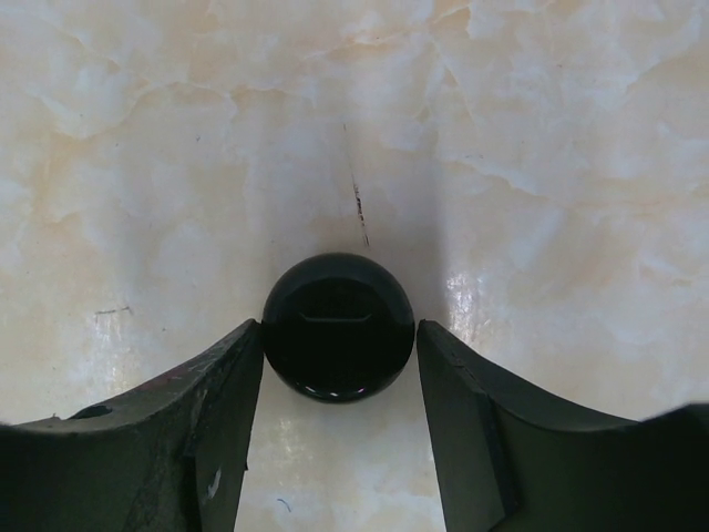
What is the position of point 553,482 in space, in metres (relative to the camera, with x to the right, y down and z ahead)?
(0.026, 0.028, 0.056)

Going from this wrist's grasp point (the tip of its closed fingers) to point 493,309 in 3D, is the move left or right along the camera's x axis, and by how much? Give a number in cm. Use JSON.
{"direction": "right", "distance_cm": 5.2}

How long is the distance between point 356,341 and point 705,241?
125mm

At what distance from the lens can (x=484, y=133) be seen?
0.147m

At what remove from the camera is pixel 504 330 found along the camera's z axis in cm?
15.2

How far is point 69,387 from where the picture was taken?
15.8 cm

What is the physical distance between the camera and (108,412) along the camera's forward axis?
2.92 inches

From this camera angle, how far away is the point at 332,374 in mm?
134

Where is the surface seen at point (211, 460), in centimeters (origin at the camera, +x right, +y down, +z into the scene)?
(-3.0, 4.0, 9.1)

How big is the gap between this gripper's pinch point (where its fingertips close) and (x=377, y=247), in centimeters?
3.0

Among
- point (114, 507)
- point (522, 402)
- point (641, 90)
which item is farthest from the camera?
point (641, 90)

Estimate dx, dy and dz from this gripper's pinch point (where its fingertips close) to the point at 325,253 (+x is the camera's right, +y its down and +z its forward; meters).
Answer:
(-0.006, -0.026, 0.002)

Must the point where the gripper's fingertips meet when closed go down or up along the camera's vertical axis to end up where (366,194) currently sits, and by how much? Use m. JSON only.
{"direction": "up", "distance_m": 0.046}

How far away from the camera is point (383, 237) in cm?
15.1

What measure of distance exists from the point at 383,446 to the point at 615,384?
0.280 ft

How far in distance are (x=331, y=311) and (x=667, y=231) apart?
11.9 cm

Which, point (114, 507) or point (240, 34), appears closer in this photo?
point (114, 507)

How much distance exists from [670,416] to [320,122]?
13.2 cm

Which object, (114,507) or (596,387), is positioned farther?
(596,387)

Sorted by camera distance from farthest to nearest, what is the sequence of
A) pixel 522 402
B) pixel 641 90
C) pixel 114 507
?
1. pixel 641 90
2. pixel 522 402
3. pixel 114 507

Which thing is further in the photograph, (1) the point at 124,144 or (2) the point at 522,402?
(1) the point at 124,144

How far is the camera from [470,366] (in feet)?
0.336

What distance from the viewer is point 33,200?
153mm

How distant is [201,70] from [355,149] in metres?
0.059

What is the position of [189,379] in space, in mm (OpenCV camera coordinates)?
(-35, 23, 92)

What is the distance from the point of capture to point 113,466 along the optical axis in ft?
0.175

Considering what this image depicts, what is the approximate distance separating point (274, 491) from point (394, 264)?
0.312 ft
